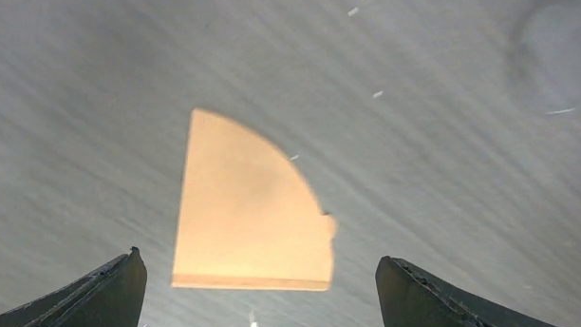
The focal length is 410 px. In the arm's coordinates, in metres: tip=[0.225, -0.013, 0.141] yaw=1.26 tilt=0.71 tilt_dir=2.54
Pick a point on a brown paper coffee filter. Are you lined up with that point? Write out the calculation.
Brown paper coffee filter: pixel (255, 231)
Spot straight below the gripper: (217, 208)
Offset right in the picture ≈ 0.026 m
Offset up in the picture ≈ -0.018 m
Picture right, in the arm's axes = (cos(yaw), sin(yaw)) = (cos(1.26), sin(1.26)) = (0.306, 0.952)
Picture up, in the arm's axes = (-sin(yaw), cos(yaw)) = (-0.952, 0.306)
Move = offset right × picture right + offset up × picture up = 0.026 × (0.306, 0.952) + (-0.018) × (-0.952, 0.306) = (0.025, 0.019) m
Goal = tip + move = (0.225, -0.013) + (0.025, 0.019) = (0.250, 0.006) m
Length of the move = √(0.025² + 0.019²) = 0.031 m
Lined up (within 0.02 m)? 0.031 ≥ 0.02, so no
